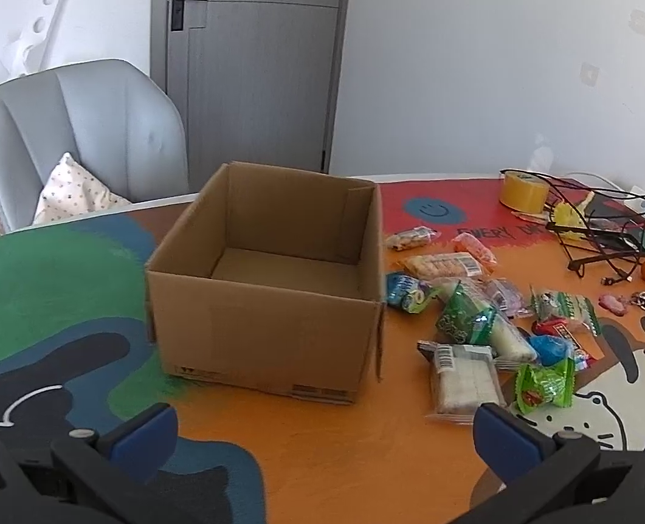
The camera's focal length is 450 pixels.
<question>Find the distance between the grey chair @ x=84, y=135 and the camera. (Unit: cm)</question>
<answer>85.7</answer>
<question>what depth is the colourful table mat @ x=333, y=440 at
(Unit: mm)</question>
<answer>296</answer>
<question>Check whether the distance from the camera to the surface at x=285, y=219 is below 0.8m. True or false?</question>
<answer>True</answer>
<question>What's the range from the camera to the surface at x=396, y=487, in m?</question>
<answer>0.266</answer>
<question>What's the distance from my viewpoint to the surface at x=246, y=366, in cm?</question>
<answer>30.2</answer>
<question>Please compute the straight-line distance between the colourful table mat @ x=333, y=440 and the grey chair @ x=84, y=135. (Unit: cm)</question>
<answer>86.2</answer>
